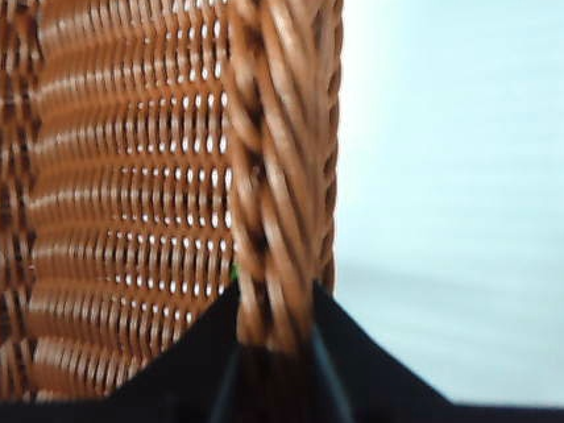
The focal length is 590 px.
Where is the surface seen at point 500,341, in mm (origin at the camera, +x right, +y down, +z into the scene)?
(100, 60, 281)

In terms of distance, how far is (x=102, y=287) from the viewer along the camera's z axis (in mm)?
225

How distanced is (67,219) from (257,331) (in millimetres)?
158

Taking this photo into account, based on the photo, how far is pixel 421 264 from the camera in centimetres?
31.4

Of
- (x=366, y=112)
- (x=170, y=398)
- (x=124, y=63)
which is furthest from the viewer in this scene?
(x=366, y=112)

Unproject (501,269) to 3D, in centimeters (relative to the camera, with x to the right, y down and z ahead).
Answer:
(10.5, 2.8, 29.0)

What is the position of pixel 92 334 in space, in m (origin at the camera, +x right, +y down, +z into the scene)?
(-0.072, 0.046, 0.228)

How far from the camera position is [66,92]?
0.783 ft

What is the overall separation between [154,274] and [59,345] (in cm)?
6.3

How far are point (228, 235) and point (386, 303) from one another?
155 millimetres

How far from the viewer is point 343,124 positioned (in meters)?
0.373

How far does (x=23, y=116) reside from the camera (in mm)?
250

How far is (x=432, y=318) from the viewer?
30.2 centimetres

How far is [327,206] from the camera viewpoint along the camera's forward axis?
12.4cm

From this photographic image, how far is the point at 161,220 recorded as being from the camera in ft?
0.680

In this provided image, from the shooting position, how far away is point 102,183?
226 mm

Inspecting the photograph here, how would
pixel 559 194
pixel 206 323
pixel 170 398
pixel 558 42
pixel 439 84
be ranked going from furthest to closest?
pixel 439 84, pixel 558 42, pixel 559 194, pixel 206 323, pixel 170 398

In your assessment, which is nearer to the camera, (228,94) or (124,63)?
(228,94)

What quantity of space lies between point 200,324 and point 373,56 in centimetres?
30.7

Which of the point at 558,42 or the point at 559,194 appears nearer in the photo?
the point at 559,194

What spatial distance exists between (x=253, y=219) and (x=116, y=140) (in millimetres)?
133

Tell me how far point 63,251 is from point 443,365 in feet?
0.601
